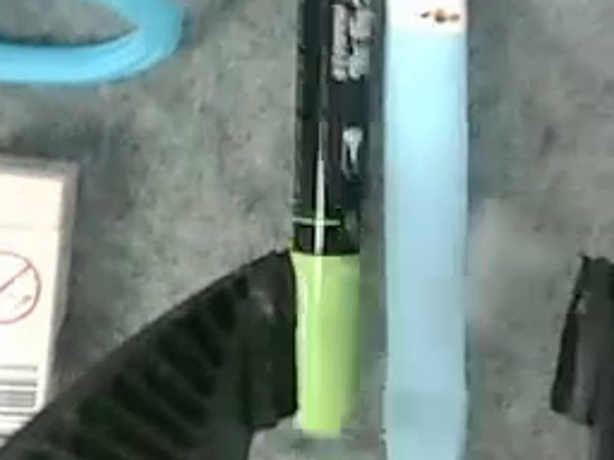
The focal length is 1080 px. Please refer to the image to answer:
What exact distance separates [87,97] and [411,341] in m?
0.059

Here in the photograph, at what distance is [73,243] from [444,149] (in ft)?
0.186

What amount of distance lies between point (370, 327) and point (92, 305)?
4.2 centimetres

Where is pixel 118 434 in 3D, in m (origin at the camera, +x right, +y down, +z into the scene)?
(-0.017, 0.018, 0.102)

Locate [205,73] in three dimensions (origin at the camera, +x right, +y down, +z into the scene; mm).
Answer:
(-15, -23, 159)

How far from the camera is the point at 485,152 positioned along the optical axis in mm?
163

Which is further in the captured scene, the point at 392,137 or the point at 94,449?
the point at 392,137

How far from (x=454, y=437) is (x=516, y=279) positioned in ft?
0.090

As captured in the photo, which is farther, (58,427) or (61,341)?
(61,341)

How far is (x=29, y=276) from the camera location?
0.148 m

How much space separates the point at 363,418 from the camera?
0.170 m

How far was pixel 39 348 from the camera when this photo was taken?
0.149 meters

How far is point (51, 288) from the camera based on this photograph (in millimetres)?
148

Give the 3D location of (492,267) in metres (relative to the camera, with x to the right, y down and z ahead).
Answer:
(0.029, 0.006, 0.167)

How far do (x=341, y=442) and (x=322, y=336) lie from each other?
0.073 ft

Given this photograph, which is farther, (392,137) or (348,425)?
(348,425)

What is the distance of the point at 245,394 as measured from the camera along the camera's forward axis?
0.120 metres

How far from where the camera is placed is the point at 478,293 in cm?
16.7

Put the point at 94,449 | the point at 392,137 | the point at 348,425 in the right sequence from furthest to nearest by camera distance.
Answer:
the point at 348,425 → the point at 392,137 → the point at 94,449

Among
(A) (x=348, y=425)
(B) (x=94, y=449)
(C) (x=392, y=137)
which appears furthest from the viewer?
(A) (x=348, y=425)

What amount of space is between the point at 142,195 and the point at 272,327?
0.047 metres

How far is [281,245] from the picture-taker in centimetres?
16.5

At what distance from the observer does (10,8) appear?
15.7 centimetres
